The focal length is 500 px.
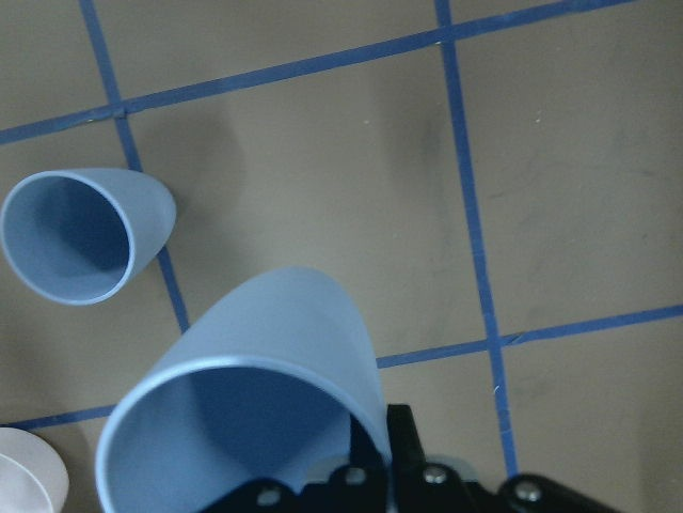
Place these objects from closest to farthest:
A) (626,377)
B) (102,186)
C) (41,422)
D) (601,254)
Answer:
(102,186), (601,254), (626,377), (41,422)

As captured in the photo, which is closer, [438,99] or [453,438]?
[438,99]

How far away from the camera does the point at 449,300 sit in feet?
1.277

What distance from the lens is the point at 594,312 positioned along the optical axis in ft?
1.273

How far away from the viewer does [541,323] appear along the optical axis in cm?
39.2

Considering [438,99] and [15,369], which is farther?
[15,369]

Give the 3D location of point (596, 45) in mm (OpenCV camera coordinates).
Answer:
(171, -143, 335)

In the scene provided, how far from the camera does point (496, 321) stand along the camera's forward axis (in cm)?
39.3

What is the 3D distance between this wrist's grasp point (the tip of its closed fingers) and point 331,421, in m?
0.031

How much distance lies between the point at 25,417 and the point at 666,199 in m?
0.551

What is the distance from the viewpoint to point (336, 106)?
0.352m

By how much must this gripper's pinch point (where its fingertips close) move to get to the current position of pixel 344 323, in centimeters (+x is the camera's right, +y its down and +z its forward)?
(-1.2, -3.5, 0.9)

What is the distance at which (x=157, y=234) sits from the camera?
32.1 centimetres

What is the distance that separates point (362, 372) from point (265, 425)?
0.194 ft

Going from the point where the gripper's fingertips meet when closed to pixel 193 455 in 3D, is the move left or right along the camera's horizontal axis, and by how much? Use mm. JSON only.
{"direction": "left", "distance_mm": 59}

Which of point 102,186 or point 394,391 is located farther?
point 394,391

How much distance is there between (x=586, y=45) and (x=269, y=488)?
0.350 meters

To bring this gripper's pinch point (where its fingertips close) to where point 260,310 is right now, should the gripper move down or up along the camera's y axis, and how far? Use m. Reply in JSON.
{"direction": "up", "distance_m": 0.041}

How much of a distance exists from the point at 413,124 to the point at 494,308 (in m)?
0.155

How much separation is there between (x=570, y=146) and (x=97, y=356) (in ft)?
1.330

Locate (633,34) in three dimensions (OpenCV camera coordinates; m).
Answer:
(0.195, -0.149, 0.332)

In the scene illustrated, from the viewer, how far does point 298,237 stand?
1.244 ft

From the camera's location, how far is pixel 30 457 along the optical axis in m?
0.403

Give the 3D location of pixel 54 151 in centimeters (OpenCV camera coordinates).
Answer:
(-21.5, -7.8, 36.8)

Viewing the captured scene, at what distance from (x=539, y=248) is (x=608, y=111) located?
0.106 meters

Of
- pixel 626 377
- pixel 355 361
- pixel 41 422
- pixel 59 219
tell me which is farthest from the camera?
pixel 41 422

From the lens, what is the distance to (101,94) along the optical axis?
355 millimetres
